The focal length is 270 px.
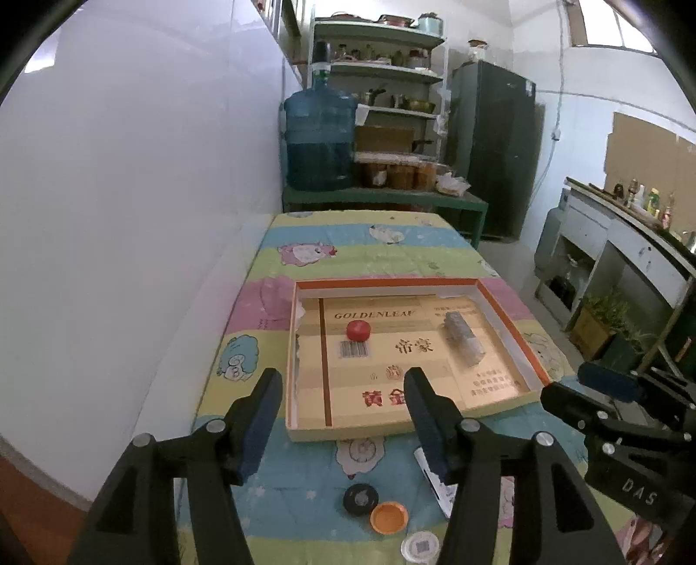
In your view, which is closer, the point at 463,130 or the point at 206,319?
the point at 206,319

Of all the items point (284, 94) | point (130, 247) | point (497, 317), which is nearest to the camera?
point (130, 247)

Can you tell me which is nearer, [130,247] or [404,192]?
[130,247]

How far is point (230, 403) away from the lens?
254 mm

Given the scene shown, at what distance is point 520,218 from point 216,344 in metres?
2.51

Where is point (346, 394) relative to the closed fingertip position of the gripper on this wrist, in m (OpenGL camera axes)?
(0.002, -0.061, -0.140)

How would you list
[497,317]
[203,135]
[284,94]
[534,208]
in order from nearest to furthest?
[203,135] < [497,317] < [284,94] < [534,208]

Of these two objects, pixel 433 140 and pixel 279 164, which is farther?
pixel 433 140

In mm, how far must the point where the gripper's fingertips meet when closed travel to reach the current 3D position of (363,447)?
139

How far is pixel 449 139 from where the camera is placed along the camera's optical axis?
1795 millimetres

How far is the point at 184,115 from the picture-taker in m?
0.19

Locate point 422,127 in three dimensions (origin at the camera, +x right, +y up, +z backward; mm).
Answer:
(654, 1481, -1821)

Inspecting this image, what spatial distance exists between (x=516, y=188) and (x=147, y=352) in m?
2.46

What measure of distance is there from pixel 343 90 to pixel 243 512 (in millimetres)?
2377

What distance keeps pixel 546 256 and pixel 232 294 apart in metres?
1.80

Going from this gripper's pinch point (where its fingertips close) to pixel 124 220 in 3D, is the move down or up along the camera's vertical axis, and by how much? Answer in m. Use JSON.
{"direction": "up", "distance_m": 0.097}

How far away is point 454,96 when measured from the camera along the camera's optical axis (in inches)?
60.70

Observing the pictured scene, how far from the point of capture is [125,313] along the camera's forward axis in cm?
14.8

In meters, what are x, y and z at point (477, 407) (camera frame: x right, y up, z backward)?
(0.129, -0.101, -0.223)

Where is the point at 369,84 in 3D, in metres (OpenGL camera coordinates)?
(0.202, 1.766, -1.601)

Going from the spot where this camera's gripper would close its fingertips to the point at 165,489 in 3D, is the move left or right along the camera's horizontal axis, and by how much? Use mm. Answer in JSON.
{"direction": "left", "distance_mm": 54}

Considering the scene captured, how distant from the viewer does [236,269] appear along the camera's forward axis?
415mm

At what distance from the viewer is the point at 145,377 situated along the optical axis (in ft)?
0.55

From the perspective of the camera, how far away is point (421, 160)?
3.007 ft

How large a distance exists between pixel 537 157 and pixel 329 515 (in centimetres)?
256.8

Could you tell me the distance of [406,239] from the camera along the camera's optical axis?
59.9 centimetres

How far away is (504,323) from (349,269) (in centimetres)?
28.0
